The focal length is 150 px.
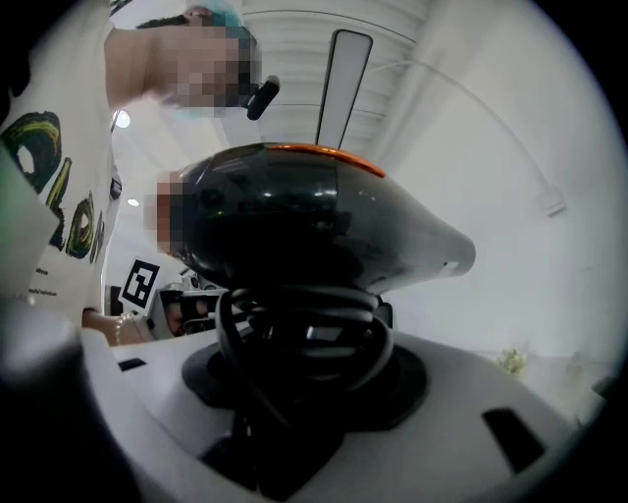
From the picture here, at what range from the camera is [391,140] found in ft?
3.38

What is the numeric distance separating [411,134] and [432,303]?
121.3 centimetres

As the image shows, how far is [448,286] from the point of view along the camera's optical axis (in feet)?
2.29

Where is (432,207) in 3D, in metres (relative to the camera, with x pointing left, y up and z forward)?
(-0.772, 0.277, 0.795)

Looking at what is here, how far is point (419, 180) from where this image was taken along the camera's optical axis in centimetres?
85.6

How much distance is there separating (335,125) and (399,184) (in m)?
0.69

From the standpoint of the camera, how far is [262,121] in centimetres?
99.5

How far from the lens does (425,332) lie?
2.827ft

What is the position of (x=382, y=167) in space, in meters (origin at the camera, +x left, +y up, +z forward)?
(-0.666, 0.802, 1.254)

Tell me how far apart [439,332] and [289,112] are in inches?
78.54

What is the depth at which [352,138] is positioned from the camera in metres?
1.26

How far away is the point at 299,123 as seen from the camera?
1077 mm

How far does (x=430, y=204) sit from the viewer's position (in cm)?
80.8

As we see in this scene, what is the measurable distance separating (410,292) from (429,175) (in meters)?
0.88

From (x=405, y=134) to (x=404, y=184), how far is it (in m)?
0.40

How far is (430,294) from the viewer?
849 millimetres

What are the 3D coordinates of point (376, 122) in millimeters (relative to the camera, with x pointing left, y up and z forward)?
(-589, 1200, 1073)
